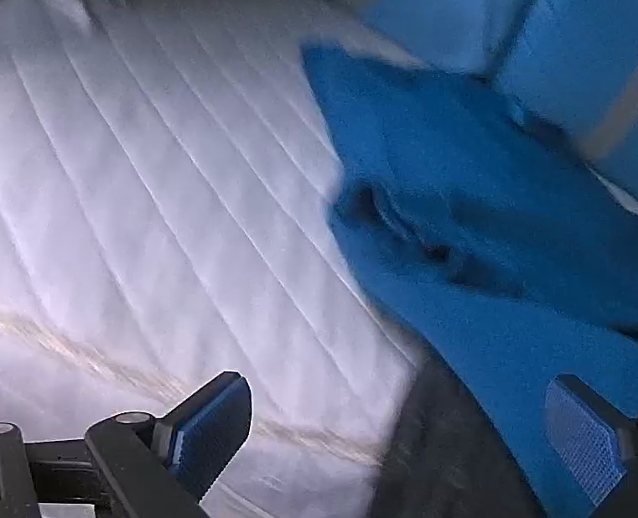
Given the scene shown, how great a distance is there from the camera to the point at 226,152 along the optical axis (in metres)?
0.410

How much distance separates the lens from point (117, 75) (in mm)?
401

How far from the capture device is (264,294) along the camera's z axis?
13.72 inches

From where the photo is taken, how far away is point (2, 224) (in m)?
0.286

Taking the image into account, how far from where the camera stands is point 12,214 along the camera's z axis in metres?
0.291

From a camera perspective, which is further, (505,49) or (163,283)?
(505,49)

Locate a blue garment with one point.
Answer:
[490, 221]

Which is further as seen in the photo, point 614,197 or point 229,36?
point 614,197

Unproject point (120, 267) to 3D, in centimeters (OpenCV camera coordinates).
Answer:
(-10.3, 0.5, 31.2)

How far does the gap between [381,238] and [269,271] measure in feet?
0.245

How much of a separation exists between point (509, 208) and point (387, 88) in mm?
155

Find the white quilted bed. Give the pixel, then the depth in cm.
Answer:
[137,188], 34.5 cm

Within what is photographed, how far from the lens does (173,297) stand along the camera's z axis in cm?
31.9

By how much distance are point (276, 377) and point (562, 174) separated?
491mm

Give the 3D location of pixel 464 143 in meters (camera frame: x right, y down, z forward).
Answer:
(0.136, -0.109, 0.575)

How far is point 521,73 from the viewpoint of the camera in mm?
736

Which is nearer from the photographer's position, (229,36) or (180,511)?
(180,511)

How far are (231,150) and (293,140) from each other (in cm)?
6.4

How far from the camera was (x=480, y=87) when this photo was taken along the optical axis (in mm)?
678
